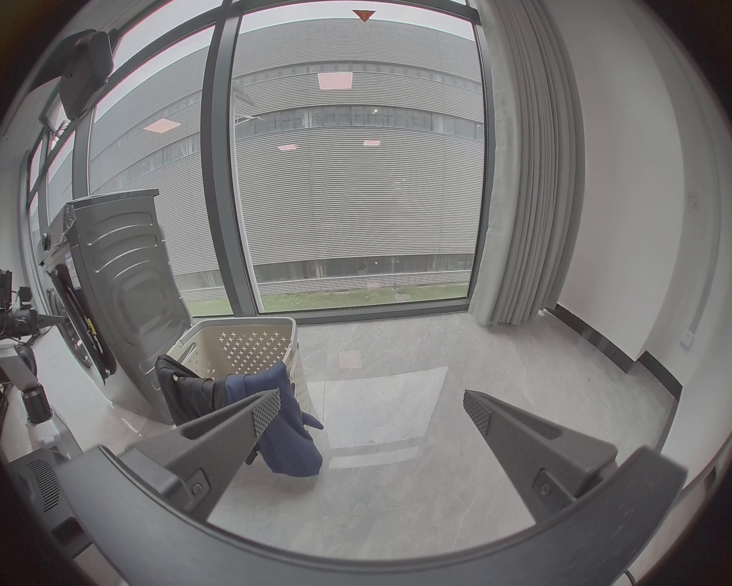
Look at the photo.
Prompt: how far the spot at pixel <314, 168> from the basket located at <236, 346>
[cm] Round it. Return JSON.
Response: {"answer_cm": 88}

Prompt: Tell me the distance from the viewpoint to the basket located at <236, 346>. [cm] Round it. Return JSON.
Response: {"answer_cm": 60}

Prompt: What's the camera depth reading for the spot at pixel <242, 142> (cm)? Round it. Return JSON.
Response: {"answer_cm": 76}

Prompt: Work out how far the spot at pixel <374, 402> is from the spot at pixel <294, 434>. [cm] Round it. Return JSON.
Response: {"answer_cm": 36}

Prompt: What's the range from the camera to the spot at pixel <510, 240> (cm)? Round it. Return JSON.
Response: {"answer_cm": 83}

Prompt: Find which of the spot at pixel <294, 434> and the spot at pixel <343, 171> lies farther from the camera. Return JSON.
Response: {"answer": "spot at pixel <343, 171>"}

